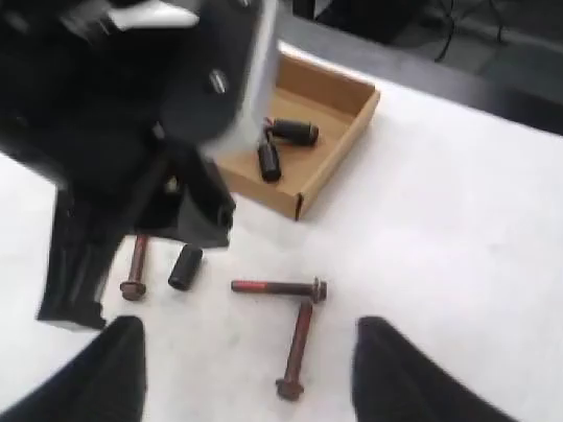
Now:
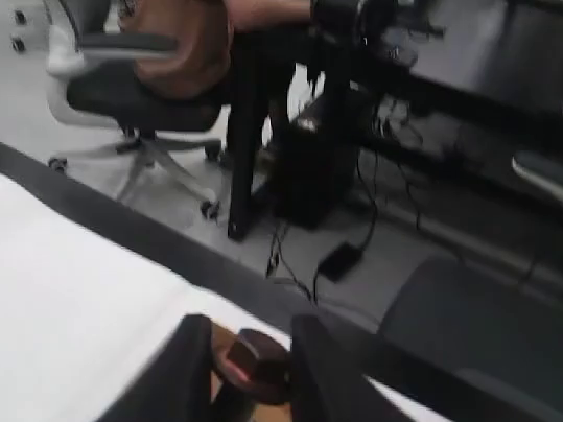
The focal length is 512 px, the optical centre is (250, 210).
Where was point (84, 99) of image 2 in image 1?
out of view
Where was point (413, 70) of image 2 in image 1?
out of view
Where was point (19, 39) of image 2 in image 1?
out of view
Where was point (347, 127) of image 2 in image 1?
out of view
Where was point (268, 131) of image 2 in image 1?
out of view
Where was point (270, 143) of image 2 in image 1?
out of view
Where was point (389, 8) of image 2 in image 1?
out of view
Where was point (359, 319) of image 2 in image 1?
hidden
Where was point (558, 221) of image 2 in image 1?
out of view
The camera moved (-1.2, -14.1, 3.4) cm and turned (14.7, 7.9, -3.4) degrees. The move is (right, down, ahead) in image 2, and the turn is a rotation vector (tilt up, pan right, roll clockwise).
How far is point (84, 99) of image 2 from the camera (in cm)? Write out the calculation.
Match in image 1: out of view, so can't triangulate
Depth by eye ≈ 148.3 cm
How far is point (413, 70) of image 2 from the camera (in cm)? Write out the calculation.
Match in image 1: out of view, so can't triangulate
Depth by eye ≈ 114.5 cm
